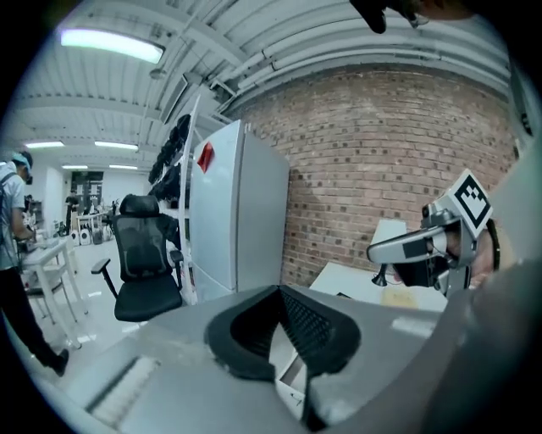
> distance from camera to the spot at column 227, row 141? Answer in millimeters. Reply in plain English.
In this image, the depth of the spot at column 227, row 141 is roughly 560 mm.
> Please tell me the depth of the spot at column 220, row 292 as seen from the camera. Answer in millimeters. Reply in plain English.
By my estimate, the spot at column 220, row 292 is 652 mm from the camera.
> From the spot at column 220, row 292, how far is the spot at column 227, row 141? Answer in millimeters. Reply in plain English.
distance from the spot at column 220, row 292 to the spot at column 227, row 141 is roughly 821 mm
